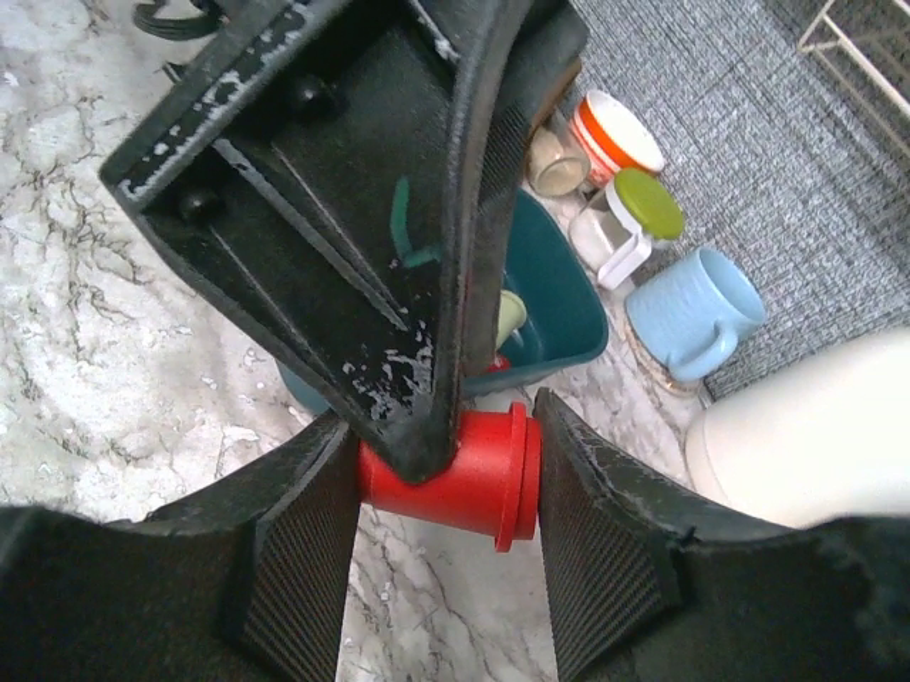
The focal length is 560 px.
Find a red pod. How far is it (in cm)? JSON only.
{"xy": [488, 490], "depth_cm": 12.4}
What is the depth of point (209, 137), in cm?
9.4
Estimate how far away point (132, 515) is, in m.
0.251
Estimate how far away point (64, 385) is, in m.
0.262
